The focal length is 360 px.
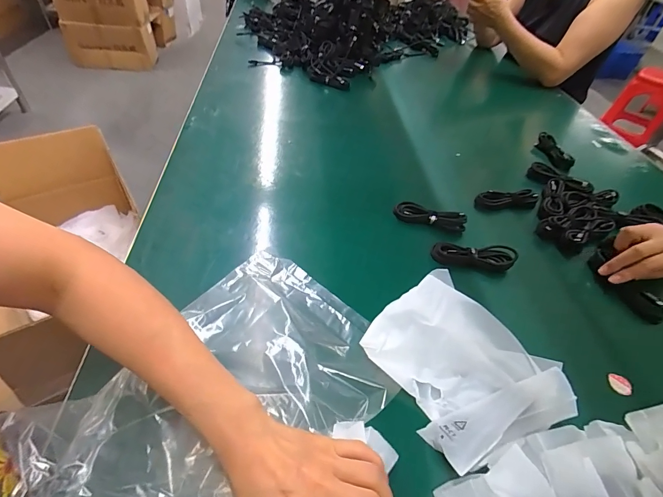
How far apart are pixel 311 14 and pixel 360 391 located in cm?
112.0

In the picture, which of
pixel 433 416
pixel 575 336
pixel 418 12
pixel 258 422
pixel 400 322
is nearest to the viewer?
pixel 258 422

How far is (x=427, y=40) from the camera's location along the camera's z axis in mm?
1262

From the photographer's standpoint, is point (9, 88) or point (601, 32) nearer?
point (601, 32)

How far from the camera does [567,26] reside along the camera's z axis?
1062mm

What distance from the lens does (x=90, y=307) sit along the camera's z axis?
0.923ft

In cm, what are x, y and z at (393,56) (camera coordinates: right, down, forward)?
(20.0, -61.8, 115.1)

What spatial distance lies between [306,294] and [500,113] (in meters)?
1.018

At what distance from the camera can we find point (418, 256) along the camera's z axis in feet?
1.915

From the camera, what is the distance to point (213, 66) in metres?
0.947

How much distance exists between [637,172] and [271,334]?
0.930 m

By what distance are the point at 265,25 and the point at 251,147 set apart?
31.10 inches

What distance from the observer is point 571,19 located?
1.059 m

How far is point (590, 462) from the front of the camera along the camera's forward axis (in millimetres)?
308

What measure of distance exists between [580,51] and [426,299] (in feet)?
3.630

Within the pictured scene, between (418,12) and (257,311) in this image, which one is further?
(418,12)

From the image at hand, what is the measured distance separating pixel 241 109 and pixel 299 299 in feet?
1.819

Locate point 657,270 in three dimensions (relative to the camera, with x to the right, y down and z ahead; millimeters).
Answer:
(456, 31, 501)

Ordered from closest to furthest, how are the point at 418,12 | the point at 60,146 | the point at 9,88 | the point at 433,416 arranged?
the point at 433,416
the point at 60,146
the point at 418,12
the point at 9,88

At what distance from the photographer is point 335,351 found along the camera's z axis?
0.395 meters

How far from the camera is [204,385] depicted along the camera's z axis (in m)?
0.290

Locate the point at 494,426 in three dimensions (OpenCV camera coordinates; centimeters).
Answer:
(15.2, 16.7, 33.4)

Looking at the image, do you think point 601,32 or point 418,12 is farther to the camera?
point 418,12
